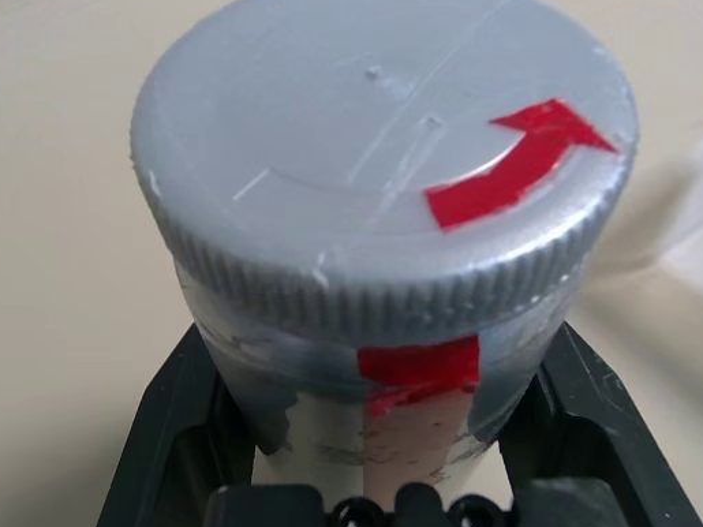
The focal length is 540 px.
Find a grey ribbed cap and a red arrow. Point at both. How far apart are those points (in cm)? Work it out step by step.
Grey ribbed cap: pixel (306, 127), depth ≈ 6.0 cm
Red arrow: pixel (552, 127), depth ≈ 5.7 cm
Offset across the image ≈ 2.6 cm
Depth offset = 6.0 − 5.7 = 0.3 cm
Total distance = √(offset across the image² + depth offset²) = √(2.6² + 0.3²) = 2.6 cm
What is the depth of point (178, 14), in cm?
30.3
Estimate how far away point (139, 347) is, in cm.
17.3
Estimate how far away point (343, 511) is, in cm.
6.2
